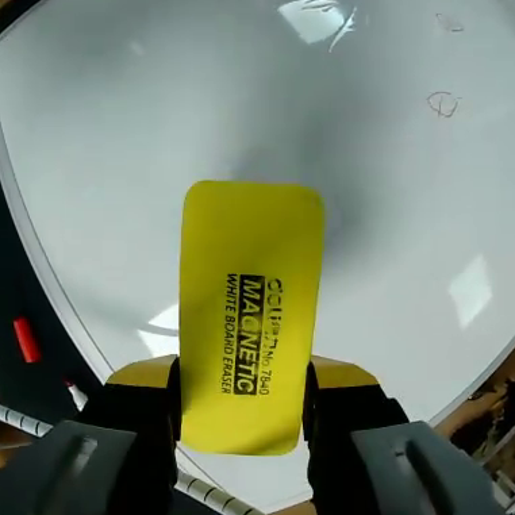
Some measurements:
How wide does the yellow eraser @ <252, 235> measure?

Approximately 0.04m.

